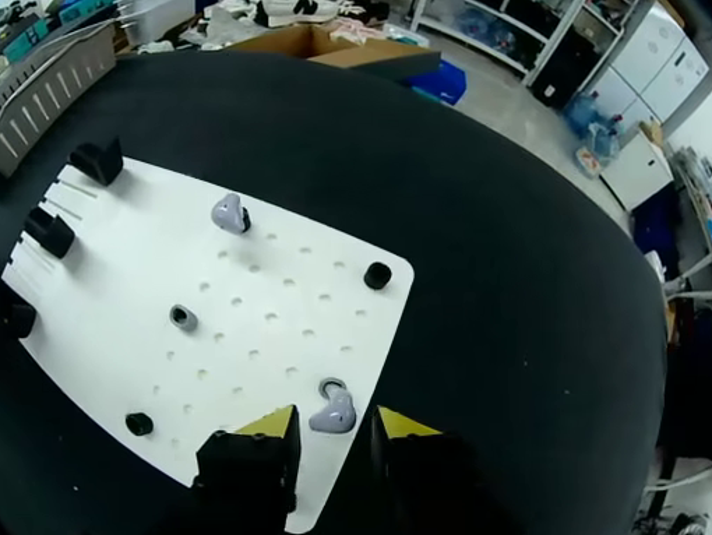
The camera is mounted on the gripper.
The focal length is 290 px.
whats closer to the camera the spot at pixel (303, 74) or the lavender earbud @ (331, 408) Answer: The lavender earbud @ (331, 408).
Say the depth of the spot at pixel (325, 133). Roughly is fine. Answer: 21cm.
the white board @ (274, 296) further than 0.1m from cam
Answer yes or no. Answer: Yes.
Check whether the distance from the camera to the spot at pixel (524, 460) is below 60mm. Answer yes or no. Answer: No.
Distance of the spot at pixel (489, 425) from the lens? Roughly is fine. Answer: 14cm.
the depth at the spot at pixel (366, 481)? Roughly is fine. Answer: 12cm.
